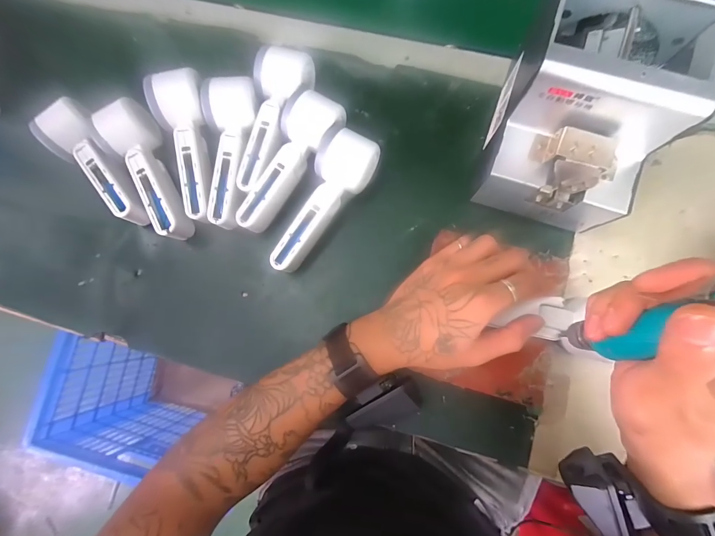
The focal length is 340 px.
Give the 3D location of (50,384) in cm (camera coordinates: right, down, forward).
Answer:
(-59.1, 22.4, 65.5)

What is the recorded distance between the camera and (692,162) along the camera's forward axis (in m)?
0.367

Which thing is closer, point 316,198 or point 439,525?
point 316,198

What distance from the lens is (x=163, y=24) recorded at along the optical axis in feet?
1.367

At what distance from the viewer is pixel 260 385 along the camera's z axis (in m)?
0.313

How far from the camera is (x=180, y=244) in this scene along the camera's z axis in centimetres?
39.9

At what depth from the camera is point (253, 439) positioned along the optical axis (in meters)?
0.292

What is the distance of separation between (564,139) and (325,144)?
219 mm

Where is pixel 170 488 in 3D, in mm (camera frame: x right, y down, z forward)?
(-153, 180, 278)

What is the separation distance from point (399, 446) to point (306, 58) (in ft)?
1.618

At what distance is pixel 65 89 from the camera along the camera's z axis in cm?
59.0

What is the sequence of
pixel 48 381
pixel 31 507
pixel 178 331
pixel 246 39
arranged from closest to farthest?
pixel 178 331 → pixel 246 39 → pixel 48 381 → pixel 31 507

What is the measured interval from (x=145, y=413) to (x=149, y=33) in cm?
87.2

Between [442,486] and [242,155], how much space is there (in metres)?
0.475

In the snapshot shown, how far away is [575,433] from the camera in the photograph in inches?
13.30

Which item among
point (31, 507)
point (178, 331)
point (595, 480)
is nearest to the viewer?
point (595, 480)

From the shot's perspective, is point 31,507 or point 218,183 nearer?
point 218,183

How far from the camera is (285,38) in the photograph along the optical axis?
16.55 inches

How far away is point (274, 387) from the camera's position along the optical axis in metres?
0.307

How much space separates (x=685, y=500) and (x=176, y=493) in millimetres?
355

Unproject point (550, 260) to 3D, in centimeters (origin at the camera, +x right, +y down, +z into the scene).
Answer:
(18.7, -0.8, 32.9)

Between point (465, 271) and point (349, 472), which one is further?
point (349, 472)

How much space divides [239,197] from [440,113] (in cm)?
24.8
